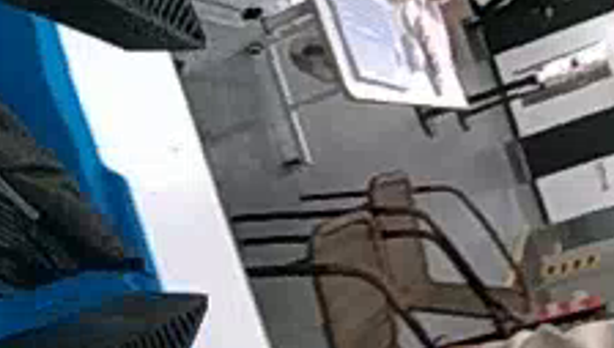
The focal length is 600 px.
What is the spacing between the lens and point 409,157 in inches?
153.51

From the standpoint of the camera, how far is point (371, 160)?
3.23m

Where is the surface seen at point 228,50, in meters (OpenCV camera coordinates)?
(-0.269, -0.443, 2.202)

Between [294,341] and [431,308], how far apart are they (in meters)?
0.49

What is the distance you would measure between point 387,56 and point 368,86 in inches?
7.29

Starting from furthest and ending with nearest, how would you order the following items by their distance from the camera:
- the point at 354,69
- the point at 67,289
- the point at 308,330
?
the point at 308,330 → the point at 354,69 → the point at 67,289

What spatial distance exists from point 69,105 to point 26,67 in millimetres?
25

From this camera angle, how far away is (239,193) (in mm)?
1972

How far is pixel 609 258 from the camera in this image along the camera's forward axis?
6.95 metres

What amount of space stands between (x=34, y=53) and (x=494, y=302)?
1.49 metres

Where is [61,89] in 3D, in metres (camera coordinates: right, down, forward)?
(-0.109, -0.039, 0.291)

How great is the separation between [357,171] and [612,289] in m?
5.53

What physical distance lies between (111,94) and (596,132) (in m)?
7.51

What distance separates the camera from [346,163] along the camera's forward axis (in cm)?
286.3

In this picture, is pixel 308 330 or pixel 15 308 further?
pixel 308 330

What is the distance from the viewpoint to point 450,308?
1.72m

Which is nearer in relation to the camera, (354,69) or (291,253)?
(354,69)

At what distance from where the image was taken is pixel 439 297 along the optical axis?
1.79m

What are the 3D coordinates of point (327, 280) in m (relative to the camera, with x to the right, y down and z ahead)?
(0.050, 0.235, 1.321)

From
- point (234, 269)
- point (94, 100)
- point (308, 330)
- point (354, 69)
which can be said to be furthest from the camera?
point (308, 330)

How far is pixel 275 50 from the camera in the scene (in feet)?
7.85

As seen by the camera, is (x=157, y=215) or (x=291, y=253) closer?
(x=157, y=215)

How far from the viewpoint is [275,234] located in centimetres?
207.7
